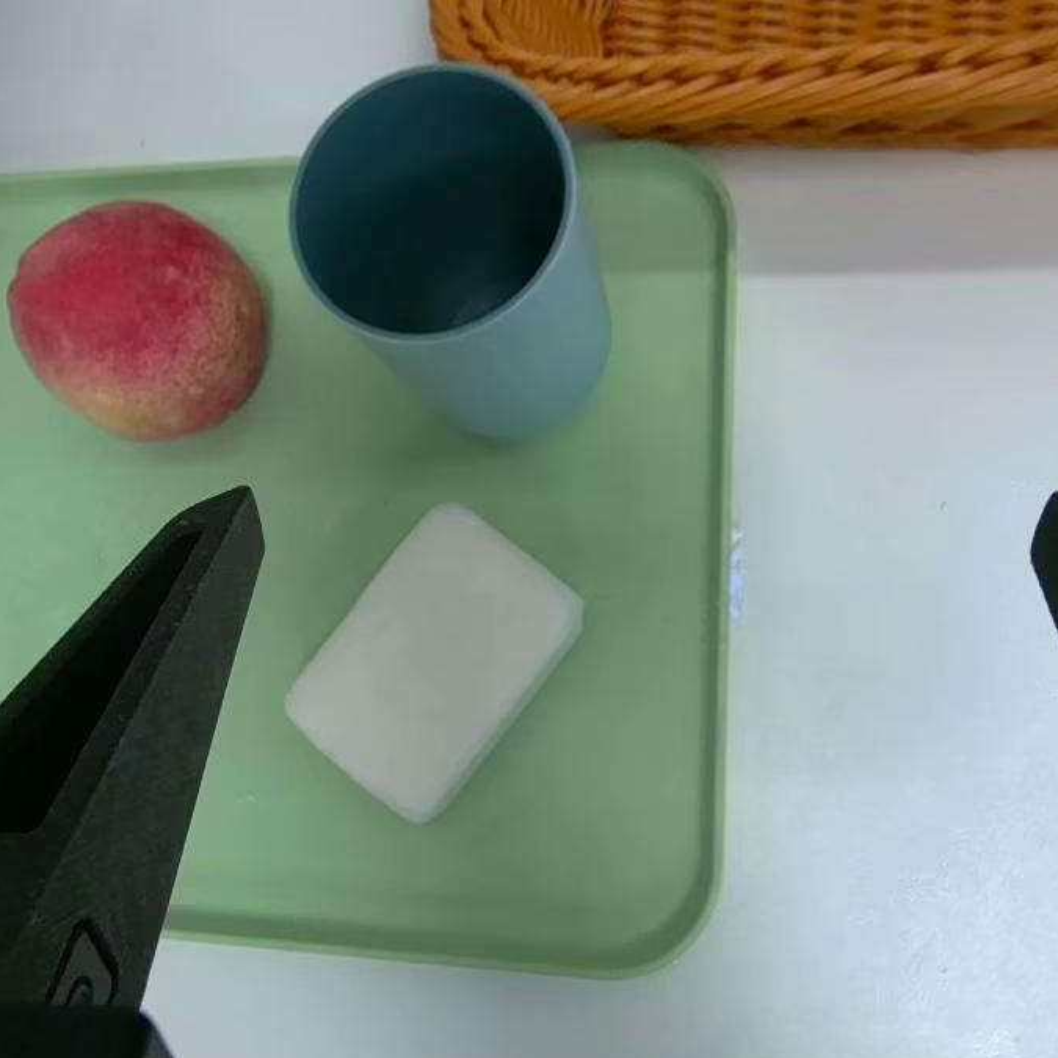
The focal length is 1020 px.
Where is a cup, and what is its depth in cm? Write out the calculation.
Position in the image: (439, 229)
Endpoints: (402, 72), (489, 437)
Apparent size = √((489 - 402)² + (437 - 72)²) = 375 px
True size ≈ 10.8 cm
Distance = focal length · true size / apparent size = 1020 · 10.8 / 375 = 29.4 cm
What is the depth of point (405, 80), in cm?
24.9
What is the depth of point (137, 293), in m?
0.300
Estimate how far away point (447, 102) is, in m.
0.256
